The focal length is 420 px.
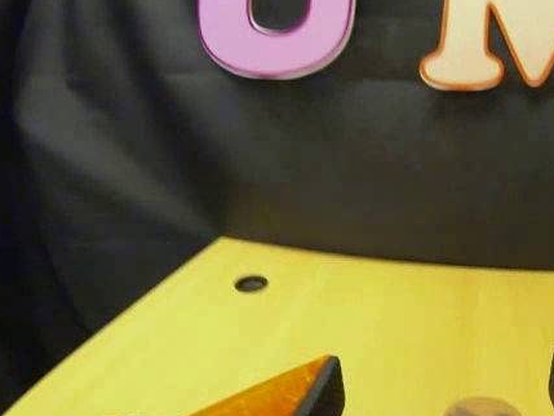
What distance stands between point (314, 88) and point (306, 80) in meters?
0.013

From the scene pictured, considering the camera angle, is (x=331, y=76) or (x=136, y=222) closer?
(x=331, y=76)

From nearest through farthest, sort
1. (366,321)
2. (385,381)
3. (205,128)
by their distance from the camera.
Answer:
1. (385,381)
2. (366,321)
3. (205,128)

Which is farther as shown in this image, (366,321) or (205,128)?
(205,128)

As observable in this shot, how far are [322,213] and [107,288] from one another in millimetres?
382

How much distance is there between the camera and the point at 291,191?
1.586ft

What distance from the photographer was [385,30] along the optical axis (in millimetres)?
366

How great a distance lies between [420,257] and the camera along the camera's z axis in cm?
47.2

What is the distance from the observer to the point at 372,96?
1.317 ft

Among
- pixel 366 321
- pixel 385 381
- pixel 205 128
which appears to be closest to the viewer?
pixel 385 381

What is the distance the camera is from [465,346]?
12.66 inches

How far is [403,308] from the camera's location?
39.6 centimetres

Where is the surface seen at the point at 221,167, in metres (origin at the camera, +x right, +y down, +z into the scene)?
(-0.069, -0.053, 0.498)

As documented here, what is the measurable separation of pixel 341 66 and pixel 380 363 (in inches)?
12.73

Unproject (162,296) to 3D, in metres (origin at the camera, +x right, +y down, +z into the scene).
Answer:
(-0.134, 0.108, 0.442)

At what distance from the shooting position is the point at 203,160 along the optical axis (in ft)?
1.646

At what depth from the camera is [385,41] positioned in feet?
1.218

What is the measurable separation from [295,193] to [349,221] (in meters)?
0.074

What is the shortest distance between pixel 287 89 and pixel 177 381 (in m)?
0.337

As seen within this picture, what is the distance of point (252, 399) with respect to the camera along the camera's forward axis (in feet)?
0.381

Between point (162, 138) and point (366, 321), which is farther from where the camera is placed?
point (162, 138)

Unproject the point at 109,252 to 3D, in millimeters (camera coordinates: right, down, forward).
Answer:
(-259, 76, 584)

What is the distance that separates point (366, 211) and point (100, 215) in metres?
0.375
